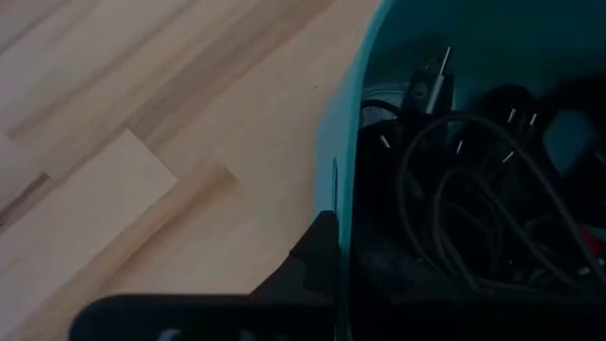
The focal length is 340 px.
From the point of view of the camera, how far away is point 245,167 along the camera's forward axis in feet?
0.679

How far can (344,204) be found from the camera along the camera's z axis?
0.090 metres

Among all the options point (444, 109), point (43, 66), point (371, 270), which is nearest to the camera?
point (371, 270)

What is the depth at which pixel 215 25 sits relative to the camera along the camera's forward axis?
198 mm

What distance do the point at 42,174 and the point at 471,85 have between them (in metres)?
0.249

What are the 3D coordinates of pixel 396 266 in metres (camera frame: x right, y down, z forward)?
(0.019, 0.020, 0.069)

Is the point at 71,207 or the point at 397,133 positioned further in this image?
the point at 71,207

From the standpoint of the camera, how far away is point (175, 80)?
7.79 inches

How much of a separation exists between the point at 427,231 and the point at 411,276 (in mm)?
100

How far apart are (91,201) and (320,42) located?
0.165m

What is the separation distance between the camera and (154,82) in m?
0.197

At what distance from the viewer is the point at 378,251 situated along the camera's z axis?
0.076 meters

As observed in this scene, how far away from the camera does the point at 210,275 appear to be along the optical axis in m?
0.209

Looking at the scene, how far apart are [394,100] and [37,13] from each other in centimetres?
20.1

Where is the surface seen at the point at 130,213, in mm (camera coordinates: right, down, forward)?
(-102, 26, 200)

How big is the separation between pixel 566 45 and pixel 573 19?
1.7 centimetres

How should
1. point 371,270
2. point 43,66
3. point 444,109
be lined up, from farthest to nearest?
point 43,66 → point 444,109 → point 371,270

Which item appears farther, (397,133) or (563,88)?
(563,88)

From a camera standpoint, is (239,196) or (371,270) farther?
(239,196)

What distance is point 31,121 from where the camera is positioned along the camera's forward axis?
19.0cm

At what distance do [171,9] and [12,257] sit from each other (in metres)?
0.169

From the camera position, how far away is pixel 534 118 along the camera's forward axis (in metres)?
0.189

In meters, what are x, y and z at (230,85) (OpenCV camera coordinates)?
(-0.043, -0.051, 0.202)
